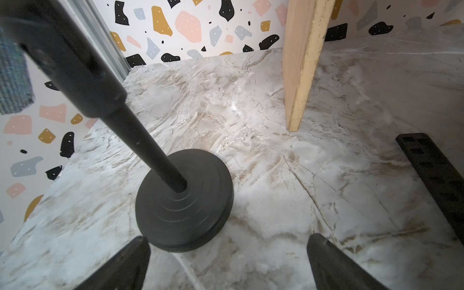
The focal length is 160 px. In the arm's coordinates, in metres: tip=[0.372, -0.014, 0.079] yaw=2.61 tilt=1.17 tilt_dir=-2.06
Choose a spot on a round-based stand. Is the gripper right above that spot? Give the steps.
Round-based stand: pixel (181, 220)
Spot straight below the gripper: (238, 263)
Gap right in the picture: about -0.054 m
Gap up in the picture: about 0.032 m
Picture right, in the arm's axes = (cos(yaw), sin(yaw)) = (cos(2.61), sin(2.61)) = (-0.862, 0.507)
Picture up, in the arm's axes = (-sin(yaw), cos(yaw)) = (-0.507, -0.862)
Move = gap right * picture right + gap up * picture up = -0.054 * (-0.862, 0.507) + 0.032 * (-0.507, -0.862) = (0.030, -0.055) m
Target = tip + move = (0.372, -0.014) + (0.030, -0.055) = (0.402, -0.069) m
Length of the move = sqrt(0.030^2 + (-0.055)^2) = 0.063 m
Lined up (within 0.02 m)? 0.063 >= 0.02, so no
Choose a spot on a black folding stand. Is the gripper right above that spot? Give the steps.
Black folding stand: pixel (184, 200)
Spot straight below the gripper: (238, 263)
Gap right in the picture: about -0.052 m
Gap up in the picture: about 0.049 m
Picture right, in the arm's axes = (cos(yaw), sin(yaw)) = (cos(2.61), sin(2.61)) = (-0.862, 0.507)
Picture up, in the arm's axes = (-sin(yaw), cos(yaw)) = (-0.507, -0.862)
Move = gap right * picture right + gap up * picture up = -0.052 * (-0.862, 0.507) + 0.049 * (-0.507, -0.862) = (0.020, -0.069) m
Target = tip + move = (0.372, -0.014) + (0.020, -0.069) = (0.392, -0.083) m
Length of the move = sqrt(0.020^2 + (-0.069)^2) = 0.072 m
Lined up (within 0.02 m)? 0.072 >= 0.02, so no
